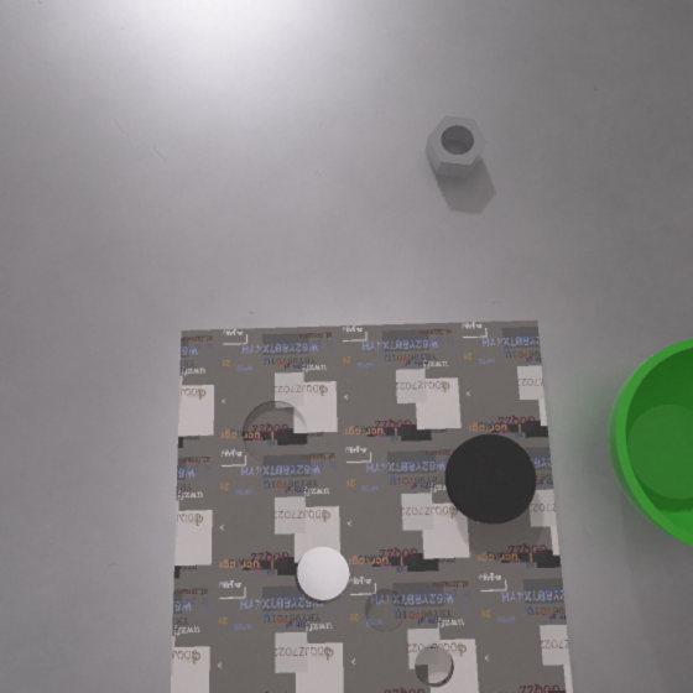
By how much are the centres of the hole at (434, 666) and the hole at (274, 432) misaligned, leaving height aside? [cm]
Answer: 15.0 centimeters.
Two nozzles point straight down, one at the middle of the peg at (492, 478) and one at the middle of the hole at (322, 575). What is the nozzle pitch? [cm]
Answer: 10.5 centimeters.
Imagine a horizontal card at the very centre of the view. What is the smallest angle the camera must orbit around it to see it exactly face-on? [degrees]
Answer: 13°.
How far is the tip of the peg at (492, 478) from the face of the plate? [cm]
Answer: 1.2 centimeters.
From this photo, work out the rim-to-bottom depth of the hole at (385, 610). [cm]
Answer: 0.3 centimeters.
